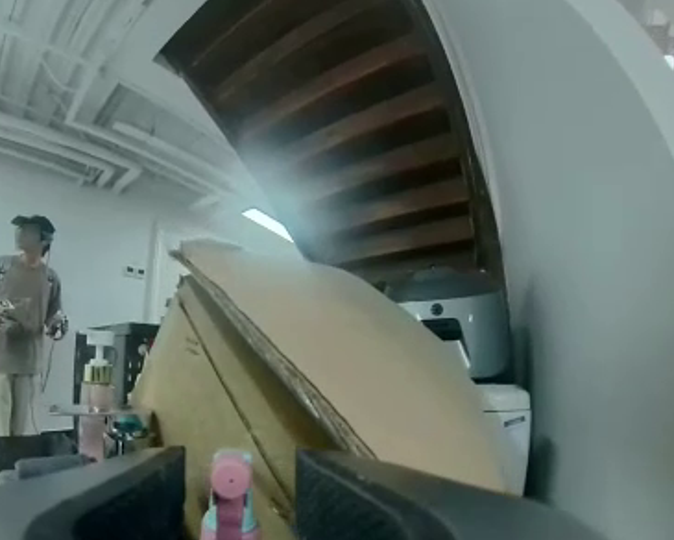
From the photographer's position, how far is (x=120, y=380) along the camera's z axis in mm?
486

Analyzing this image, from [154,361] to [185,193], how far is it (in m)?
2.883

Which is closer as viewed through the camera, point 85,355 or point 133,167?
point 85,355

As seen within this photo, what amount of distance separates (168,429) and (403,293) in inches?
42.29

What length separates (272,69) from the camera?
1.353 metres

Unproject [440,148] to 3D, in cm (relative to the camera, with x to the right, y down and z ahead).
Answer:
(58.8, -66.0, 157.3)

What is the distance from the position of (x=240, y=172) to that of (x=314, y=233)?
96.9 centimetres

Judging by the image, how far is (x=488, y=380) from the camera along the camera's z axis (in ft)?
3.052

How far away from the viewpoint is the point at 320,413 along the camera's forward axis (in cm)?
11.1

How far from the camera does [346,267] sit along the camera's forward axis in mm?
2265

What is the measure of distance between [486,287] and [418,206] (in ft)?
2.720

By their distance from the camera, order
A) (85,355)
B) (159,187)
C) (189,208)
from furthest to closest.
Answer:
(189,208) > (159,187) > (85,355)

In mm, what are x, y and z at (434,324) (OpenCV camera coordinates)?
(367, 192, 1061)

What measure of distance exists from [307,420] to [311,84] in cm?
172.5

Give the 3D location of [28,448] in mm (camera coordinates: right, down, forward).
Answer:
(-601, 359, 261)

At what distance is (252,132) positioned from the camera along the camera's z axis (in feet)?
5.255

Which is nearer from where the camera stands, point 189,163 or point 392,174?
point 392,174

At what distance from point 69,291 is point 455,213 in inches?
111.44

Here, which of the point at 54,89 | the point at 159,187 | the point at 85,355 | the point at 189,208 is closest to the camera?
the point at 85,355

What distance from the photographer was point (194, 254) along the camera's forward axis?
0.494 ft

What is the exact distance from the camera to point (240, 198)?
104.10 inches

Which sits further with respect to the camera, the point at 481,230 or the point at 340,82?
the point at 481,230

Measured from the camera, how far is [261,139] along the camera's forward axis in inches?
65.01
